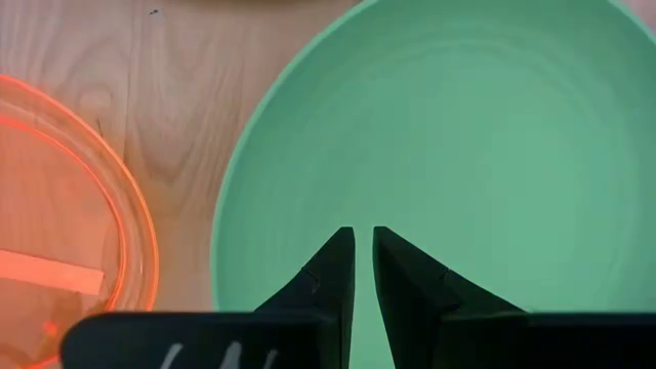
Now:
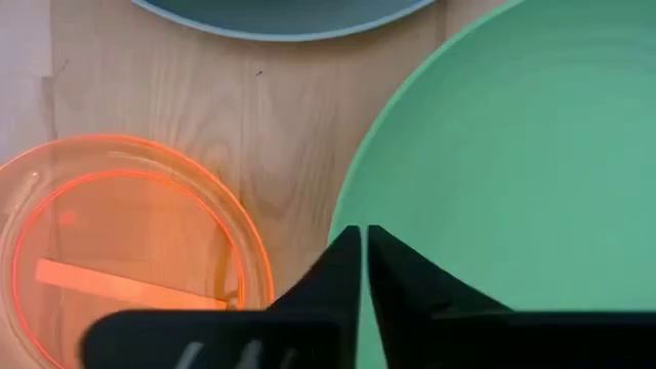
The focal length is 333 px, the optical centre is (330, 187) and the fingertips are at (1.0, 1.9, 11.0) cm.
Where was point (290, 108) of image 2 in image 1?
[190, 57]
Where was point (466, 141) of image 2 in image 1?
[373, 117]
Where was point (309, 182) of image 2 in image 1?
[208, 142]
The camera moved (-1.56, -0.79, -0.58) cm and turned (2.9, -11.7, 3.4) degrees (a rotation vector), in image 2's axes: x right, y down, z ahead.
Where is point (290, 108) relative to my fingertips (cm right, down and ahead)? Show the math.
Same point in image 1: (190, 57)
Lens distortion: small
Corrected for the turn = (190, 57) rotated by (-2.9, 11.7, -3.4) degrees = (260, 89)
Parallax in x = 260 - 290 = -30 px
Pixels from centre = 260 - 330 = -70 px
Depth = (focal length × move right - pixels from centre × move ahead) / parallax = (333 × (-1.56) - (-70) × (-0.58)) / (-30) = (-519.48 - 40.6) / (-30) = -560.08 / (-30) = 18.7 cm
Right of the camera = (x - centre x) × depth / focal length = (290 - 330) × 18.7 / 333 = -2.2 cm
Down from the camera = (y - centre y) × depth / focal length = (108 - 187) × 18.7 / 333 = -4.4 cm
Offset = (right, down, depth) - fingertips = (-2.2, -4.4, 18.7) - (1.0, 1.9, 11.0) = (-3.2, -6.3, 7.7) cm
If I closed now, would that point be between the fingertips? no
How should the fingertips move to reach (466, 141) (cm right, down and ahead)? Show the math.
Same point in image 1: (373, 117)
Lens distortion: small
Corrected for the turn = (373, 117) rotated by (-2.9, 11.7, -3.4) degrees = (440, 127)
Parallax in x = 440 - 466 = -26 px
Pixels from centre = 440 - 330 = 110 px
Depth = (focal length × move right - pixels from centre × move ahead) / parallax = (333 × (-1.56) - 110 × (-0.58)) / (-26) = (-519.48 - (-63.8)) / (-26) = -455.68 / (-26) = 17.5 cm
Right of the camera = (x - centre x) × depth / focal length = (466 - 330) × 17.5 / 333 = 7.1 cm
Down from the camera = (y - centre y) × depth / focal length = (141 - 187) × 17.5 / 333 = -2.4 cm
Offset = (right, down, depth) - fingertips = (7.1, -2.4, 17.5) - (1.0, 1.9, 11.0) = (6.1, -4.3, 6.5) cm
If I closed now, would that point be between the fingertips? no
